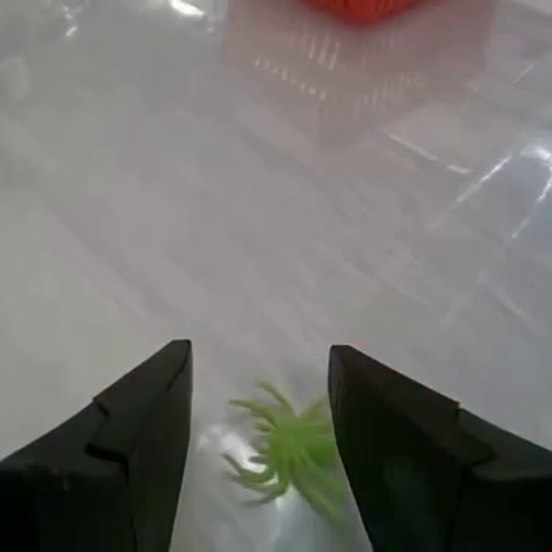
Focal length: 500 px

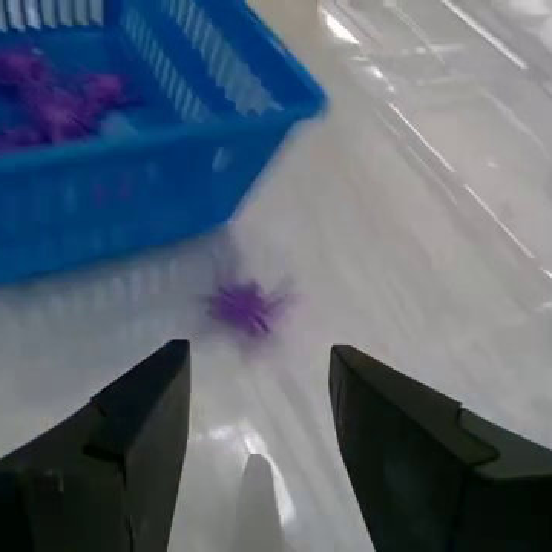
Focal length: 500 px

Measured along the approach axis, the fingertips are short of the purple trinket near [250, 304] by 5.6 centimetres.
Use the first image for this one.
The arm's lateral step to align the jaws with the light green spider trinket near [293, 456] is 0.7 centimetres right.
